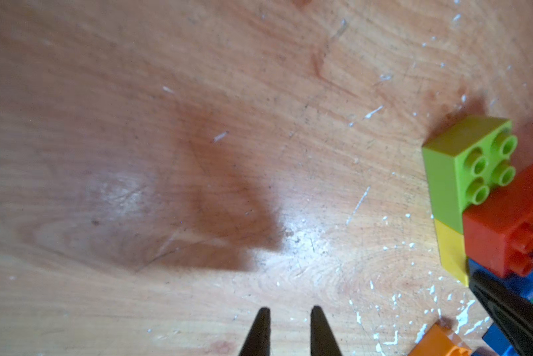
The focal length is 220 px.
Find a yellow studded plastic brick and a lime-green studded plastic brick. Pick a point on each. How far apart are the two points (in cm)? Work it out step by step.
Yellow studded plastic brick: at (450, 239), depth ~ 13.8 cm
Lime-green studded plastic brick: at (466, 156), depth ~ 10.4 cm
Gap in the image plane ~ 4.6 cm
Depth gap = 13.8 - 10.4 = 3.4 cm
Distance = sqrt(gap in the image plane**2 + depth gap**2) = sqrt(4.6**2 + 3.4**2) = 5.7 cm
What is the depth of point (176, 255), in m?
0.096
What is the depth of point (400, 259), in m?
0.144
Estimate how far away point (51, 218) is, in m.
0.077
